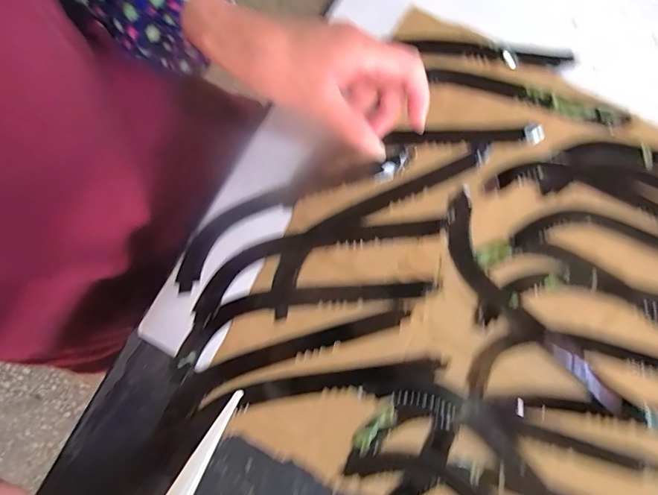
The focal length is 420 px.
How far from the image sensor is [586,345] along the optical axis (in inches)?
12.33

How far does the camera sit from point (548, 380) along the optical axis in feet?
1.017

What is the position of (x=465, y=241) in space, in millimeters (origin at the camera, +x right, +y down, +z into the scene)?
(108, -4, 333)

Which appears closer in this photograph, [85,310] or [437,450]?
[437,450]

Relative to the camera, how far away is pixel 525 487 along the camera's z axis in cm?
29.3

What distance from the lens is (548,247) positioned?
0.333 meters

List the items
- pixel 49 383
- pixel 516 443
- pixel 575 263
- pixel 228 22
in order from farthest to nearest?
pixel 49 383
pixel 575 263
pixel 516 443
pixel 228 22

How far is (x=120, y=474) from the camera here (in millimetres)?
308

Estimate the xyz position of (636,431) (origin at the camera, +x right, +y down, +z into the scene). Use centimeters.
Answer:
(21.9, 13.1, 30.1)

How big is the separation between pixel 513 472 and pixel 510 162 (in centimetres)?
23.2

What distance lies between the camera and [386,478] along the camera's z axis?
0.981 feet

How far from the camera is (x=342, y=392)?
31.1cm

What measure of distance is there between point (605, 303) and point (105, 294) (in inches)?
15.69

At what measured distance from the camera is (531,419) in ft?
0.993

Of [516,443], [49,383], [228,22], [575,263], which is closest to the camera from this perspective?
[228,22]

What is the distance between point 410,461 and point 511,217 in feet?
0.657

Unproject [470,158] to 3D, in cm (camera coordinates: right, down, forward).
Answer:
(11.7, -7.3, 34.8)

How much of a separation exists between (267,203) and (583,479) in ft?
1.006

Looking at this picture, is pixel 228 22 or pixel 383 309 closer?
pixel 228 22

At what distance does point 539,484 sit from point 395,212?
219 mm

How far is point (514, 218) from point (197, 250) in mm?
257

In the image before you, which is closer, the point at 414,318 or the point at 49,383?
the point at 414,318

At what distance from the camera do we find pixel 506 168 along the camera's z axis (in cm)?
34.2
